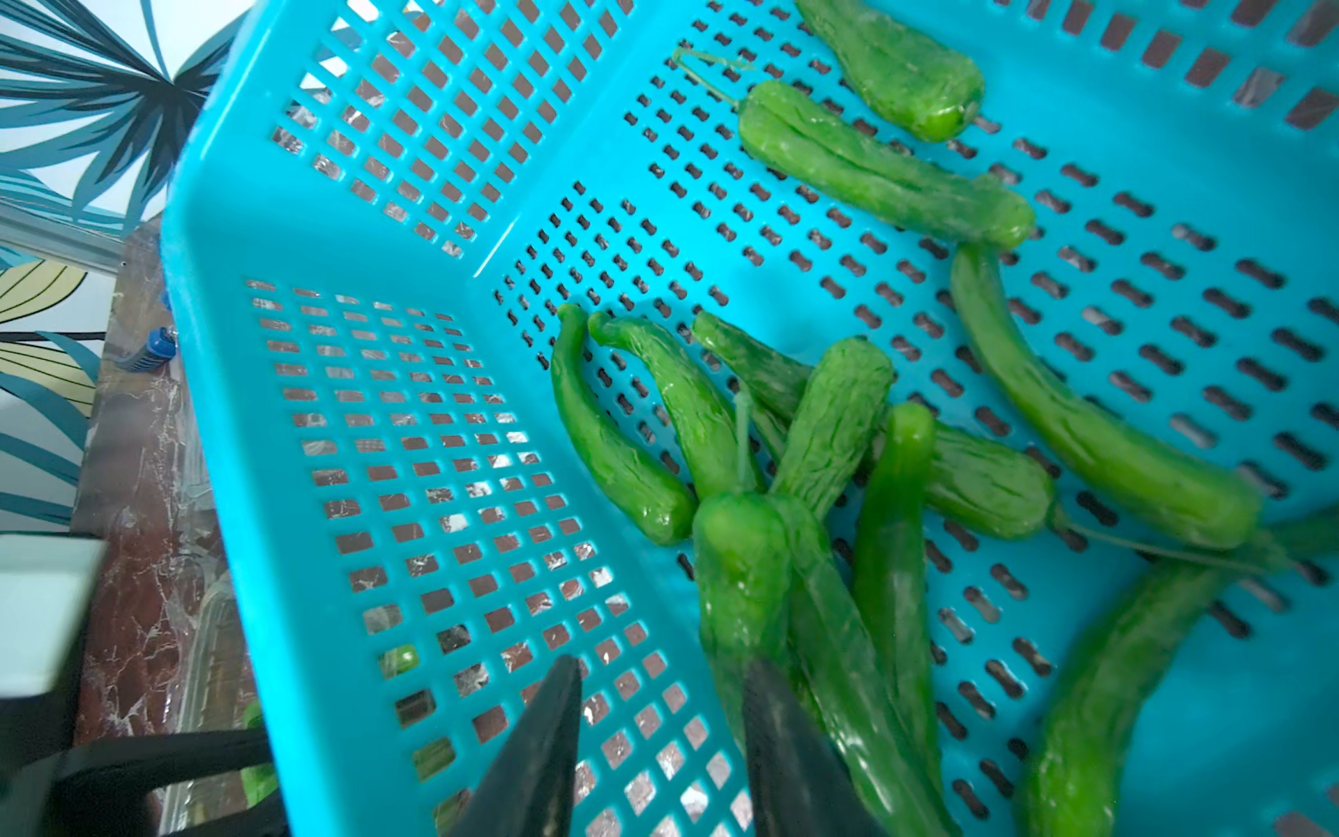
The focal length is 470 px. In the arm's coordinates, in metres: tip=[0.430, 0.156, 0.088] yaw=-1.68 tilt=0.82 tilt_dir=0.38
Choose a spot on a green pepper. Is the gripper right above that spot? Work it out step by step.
Green pepper: pixel (634, 480)
Going straight down, the gripper lands at: (700, 655)
Error right in the image ≈ -0.034 m
Error up in the image ≈ 0.044 m
Image right, in the arm's axes = (cos(yaw), sin(yaw)) = (cos(-1.68), sin(-1.68)) = (-0.109, -0.994)
Image up, in the arm's axes = (-sin(yaw), cos(yaw)) = (0.994, -0.109)
Move = error right × image right + error up × image up = -0.034 × (-0.109, -0.994) + 0.044 × (0.994, -0.109) = (0.047, 0.029) m
Goal = tip + move = (0.430, 0.156) + (0.047, 0.029) = (0.477, 0.185) m
Length of the move = √(0.047² + 0.029²) = 0.055 m
Lined up (within 0.02 m)? 0.055 ≥ 0.02, so no
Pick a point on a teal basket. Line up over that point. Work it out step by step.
Teal basket: pixel (453, 167)
Going straight down, the gripper lands at: (700, 655)
Error right in the image ≈ -0.126 m
Error up in the image ≈ 0.182 m
Image right, in the arm's axes = (cos(yaw), sin(yaw)) = (cos(-1.68), sin(-1.68)) = (-0.109, -0.994)
Image up, in the arm's axes = (-sin(yaw), cos(yaw)) = (0.994, -0.109)
Move = error right × image right + error up × image up = -0.126 × (-0.109, -0.994) + 0.182 × (0.994, -0.109) = (0.195, 0.105) m
Goal = tip + move = (0.430, 0.156) + (0.195, 0.105) = (0.625, 0.261) m
Length of the move = √(0.195² + 0.105²) = 0.221 m
Lined up before moving (within 0.02 m)? 0.221 ≥ 0.02, so no
